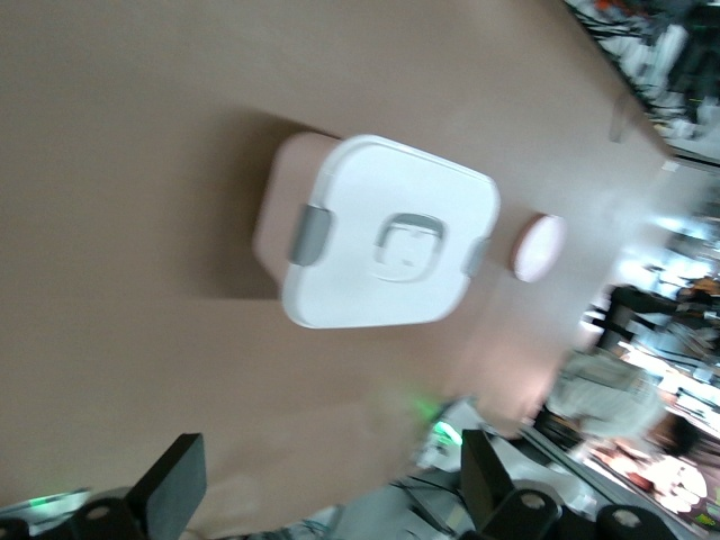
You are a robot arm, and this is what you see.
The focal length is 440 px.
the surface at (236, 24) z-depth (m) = 0.47
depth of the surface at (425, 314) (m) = 0.66
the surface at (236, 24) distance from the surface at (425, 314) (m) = 0.45
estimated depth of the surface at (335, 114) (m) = 0.59
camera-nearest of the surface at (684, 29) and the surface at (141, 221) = surface at (141, 221)
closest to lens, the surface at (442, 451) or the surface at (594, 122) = surface at (594, 122)
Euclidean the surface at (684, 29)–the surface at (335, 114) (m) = 1.02
